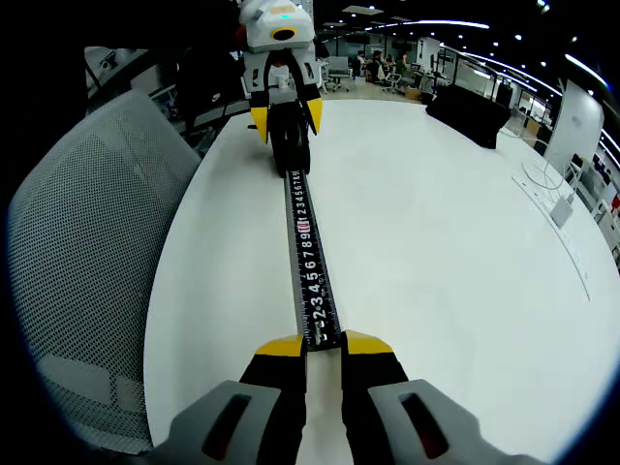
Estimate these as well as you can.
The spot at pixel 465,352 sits 11.0 cm from the camera.
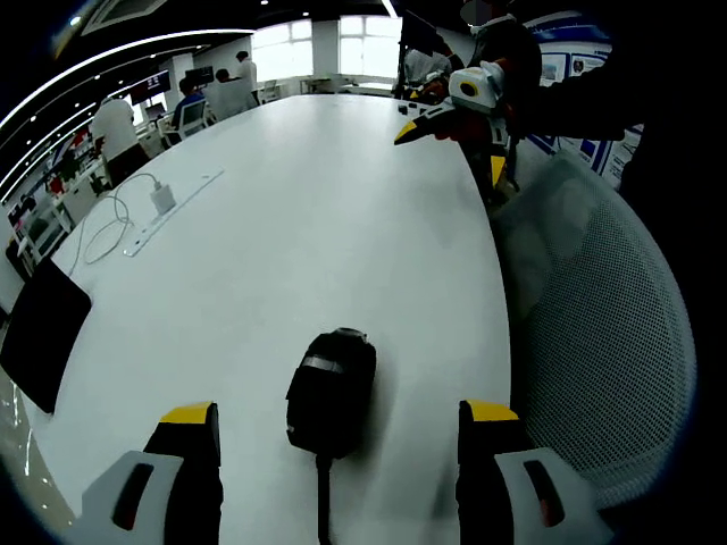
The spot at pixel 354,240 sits 32.0 cm from the camera.
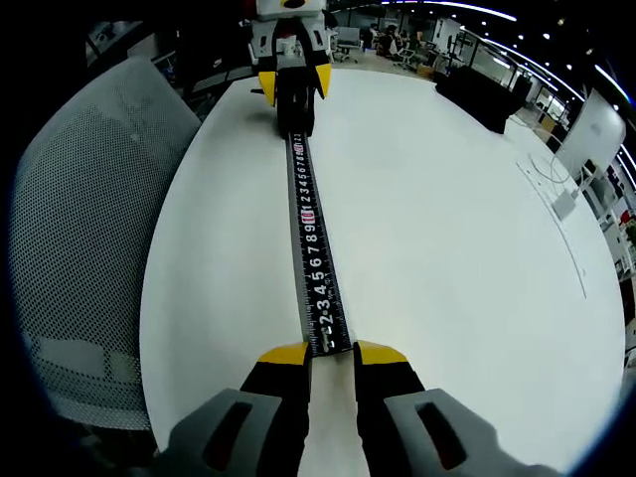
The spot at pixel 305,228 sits 16.3 cm from the camera.
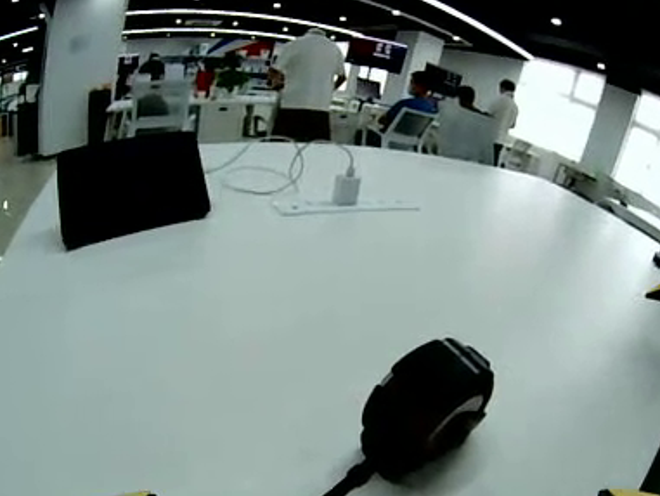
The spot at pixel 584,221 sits 103.5 cm from the camera.
